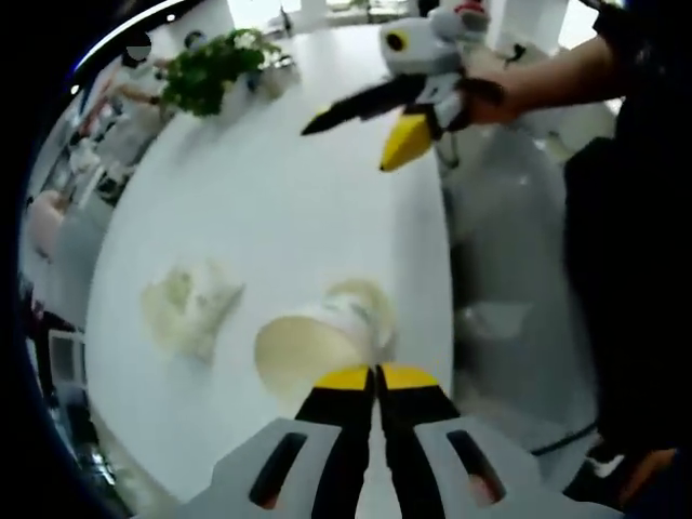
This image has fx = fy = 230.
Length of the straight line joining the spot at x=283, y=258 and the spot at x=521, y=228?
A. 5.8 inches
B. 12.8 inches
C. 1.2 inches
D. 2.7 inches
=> B
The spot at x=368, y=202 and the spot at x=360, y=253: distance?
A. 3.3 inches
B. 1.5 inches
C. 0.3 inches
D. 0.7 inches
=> A
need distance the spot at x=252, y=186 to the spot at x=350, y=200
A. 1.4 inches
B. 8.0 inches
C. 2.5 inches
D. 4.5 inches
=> B
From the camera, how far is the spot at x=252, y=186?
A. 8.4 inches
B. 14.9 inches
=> B
